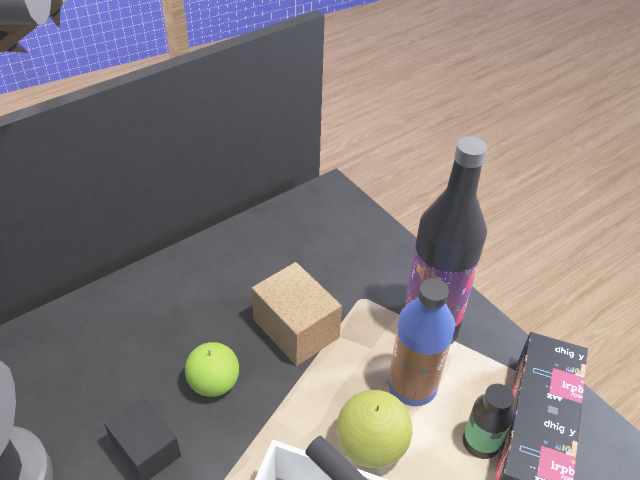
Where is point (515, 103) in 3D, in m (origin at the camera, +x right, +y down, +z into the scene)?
(0.763, -0.533, 2.682)

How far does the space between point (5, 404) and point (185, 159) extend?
0.45 m

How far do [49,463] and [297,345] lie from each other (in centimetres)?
30.1

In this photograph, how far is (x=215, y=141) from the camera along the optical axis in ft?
3.32

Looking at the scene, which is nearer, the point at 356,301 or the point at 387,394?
the point at 387,394

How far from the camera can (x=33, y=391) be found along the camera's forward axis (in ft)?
2.71

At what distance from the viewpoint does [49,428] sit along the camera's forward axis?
0.79 metres

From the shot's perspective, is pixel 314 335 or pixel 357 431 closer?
pixel 357 431

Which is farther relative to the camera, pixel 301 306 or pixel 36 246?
pixel 36 246

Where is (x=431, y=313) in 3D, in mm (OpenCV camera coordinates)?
(117, 77, 721)

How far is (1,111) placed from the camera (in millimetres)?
2562

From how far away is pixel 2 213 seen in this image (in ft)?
2.84

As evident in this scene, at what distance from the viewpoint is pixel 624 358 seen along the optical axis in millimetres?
1860

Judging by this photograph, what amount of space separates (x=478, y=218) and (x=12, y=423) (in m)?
0.52

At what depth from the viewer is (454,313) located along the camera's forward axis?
2.734 feet

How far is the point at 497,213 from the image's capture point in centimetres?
224.5

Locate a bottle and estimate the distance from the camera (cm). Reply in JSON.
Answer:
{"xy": [421, 345], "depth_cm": 73.7}

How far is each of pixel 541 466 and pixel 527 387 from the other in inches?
3.69
